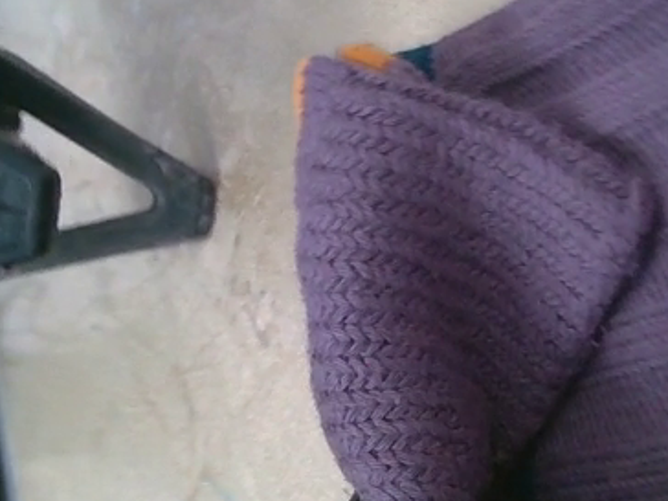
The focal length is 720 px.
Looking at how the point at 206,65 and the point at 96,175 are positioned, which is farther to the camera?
the point at 96,175

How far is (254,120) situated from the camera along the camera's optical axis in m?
0.176

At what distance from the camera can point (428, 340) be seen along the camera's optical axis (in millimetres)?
79

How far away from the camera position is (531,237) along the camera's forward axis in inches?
3.25

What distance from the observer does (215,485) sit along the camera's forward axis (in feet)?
0.574

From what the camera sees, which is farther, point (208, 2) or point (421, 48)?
point (208, 2)

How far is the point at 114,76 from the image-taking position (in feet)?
0.885

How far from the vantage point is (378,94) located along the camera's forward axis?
0.282 feet

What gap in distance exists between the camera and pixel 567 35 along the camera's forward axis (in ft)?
0.301

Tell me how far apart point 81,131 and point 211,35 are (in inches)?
1.71

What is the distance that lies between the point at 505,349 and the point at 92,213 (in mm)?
220

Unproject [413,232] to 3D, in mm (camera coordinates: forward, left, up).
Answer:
(83, -9, 2)

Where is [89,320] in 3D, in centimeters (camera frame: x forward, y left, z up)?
(26.8, 8.6, -2.5)

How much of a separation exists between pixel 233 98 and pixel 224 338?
60 millimetres

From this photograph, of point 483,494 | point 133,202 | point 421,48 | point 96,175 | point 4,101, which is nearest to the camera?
point 483,494

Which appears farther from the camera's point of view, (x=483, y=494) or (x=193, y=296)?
(x=193, y=296)

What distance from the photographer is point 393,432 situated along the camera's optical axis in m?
0.075

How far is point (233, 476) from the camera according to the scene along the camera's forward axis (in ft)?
0.552

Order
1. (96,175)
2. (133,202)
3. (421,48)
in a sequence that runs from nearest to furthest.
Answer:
1. (421,48)
2. (133,202)
3. (96,175)

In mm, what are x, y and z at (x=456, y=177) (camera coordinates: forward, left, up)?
(84, -14, 9)

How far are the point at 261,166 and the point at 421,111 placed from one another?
0.294 feet
